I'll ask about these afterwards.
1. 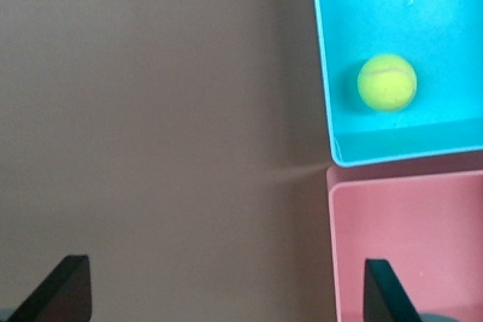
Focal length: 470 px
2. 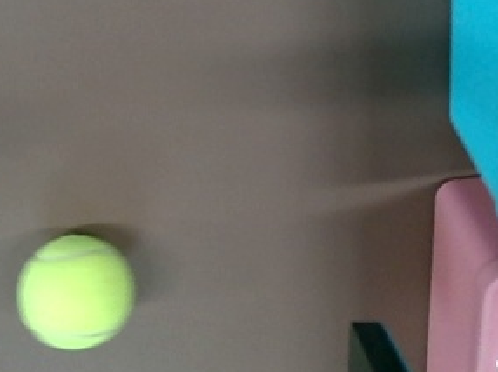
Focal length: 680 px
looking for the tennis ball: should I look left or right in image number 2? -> Left.
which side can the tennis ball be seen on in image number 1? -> Right.
